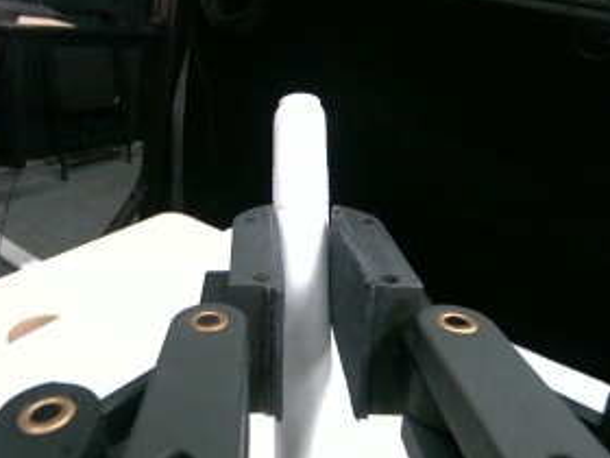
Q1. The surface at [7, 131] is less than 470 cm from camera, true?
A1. Yes.

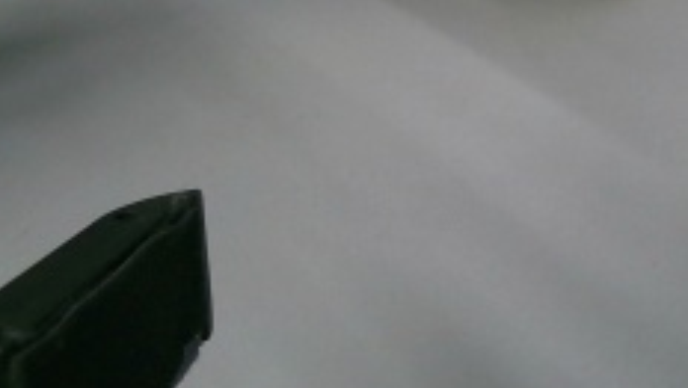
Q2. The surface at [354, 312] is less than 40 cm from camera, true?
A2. Yes.

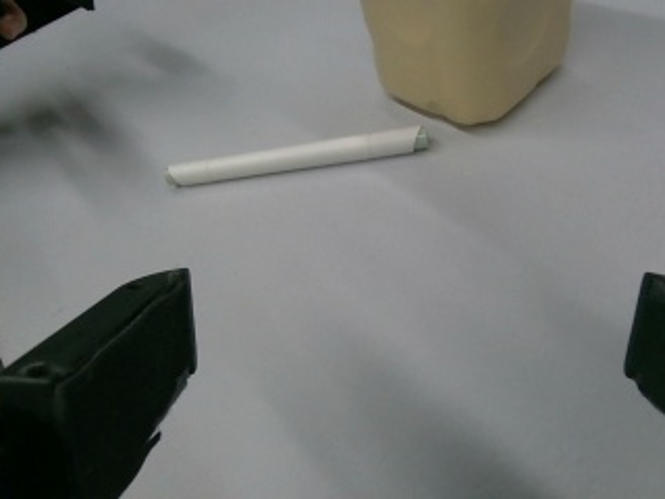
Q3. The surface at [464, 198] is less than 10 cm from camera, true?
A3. No.

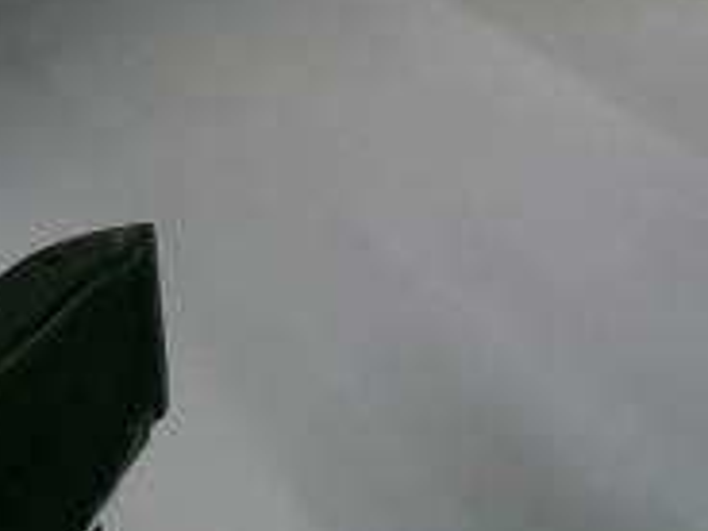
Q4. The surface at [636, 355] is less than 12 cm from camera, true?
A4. No.

